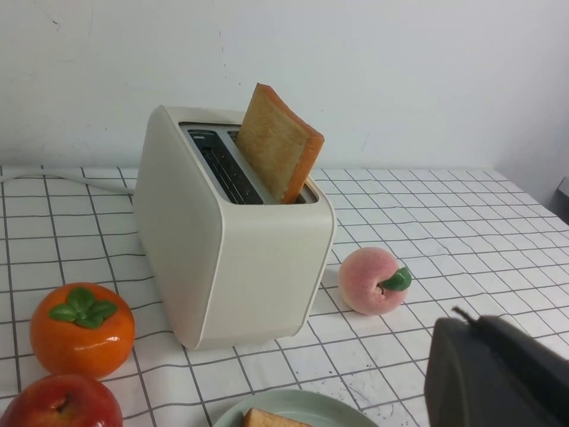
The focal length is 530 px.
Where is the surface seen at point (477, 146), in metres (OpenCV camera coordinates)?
(0.372, -0.129, 1.058)

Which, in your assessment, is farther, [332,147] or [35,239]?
[332,147]

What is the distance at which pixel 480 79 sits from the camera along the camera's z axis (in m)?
0.947

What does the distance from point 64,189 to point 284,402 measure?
1.261 ft

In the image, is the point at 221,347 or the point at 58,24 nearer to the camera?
the point at 221,347

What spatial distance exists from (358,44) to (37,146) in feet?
1.536

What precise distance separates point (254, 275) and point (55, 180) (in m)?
0.358

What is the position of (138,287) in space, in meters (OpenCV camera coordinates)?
(-0.150, 0.076, 0.543)

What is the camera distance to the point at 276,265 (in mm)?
443

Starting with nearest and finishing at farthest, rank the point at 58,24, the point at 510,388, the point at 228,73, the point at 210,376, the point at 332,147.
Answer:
the point at 510,388
the point at 210,376
the point at 58,24
the point at 228,73
the point at 332,147

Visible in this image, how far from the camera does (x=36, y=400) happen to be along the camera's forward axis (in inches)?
13.33

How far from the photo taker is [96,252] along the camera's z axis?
57.0 centimetres

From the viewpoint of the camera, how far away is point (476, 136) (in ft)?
3.400

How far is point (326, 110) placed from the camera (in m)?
0.841

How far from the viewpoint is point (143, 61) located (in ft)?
2.199

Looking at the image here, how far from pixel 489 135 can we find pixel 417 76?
0.847ft

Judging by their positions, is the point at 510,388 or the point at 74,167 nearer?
the point at 510,388

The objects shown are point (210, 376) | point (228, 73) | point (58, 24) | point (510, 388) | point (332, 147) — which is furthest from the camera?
point (332, 147)

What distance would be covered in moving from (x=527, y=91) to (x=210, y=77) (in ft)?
2.044

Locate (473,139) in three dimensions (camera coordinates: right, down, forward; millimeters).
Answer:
(357, -141, 1038)

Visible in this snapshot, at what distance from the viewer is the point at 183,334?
458 millimetres

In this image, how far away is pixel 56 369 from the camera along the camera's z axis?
402 millimetres

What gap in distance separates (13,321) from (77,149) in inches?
12.08
